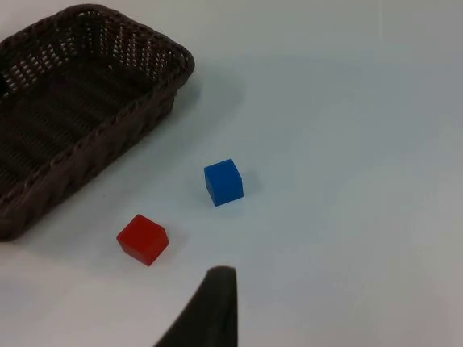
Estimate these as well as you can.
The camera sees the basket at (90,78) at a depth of 58 cm.
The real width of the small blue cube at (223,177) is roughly 3 cm.
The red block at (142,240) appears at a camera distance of 42 cm.
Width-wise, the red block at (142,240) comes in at 4 cm.
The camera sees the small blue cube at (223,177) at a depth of 46 cm.
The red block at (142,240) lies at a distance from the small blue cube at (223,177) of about 9 cm.
